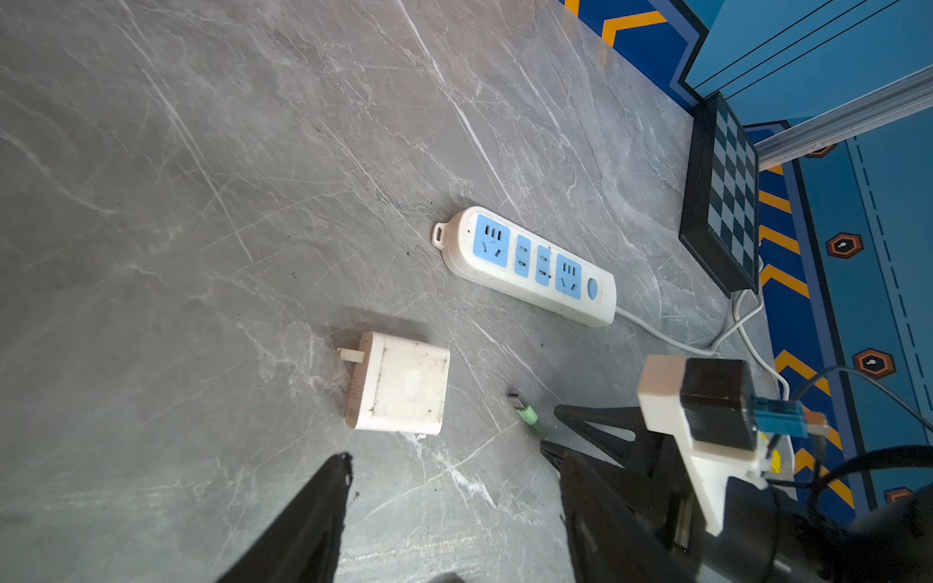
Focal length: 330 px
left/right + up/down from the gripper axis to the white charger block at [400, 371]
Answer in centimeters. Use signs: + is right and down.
(-3.5, 4.8)

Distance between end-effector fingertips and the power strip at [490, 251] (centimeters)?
18.3

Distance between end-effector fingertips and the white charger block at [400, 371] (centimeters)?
11.4

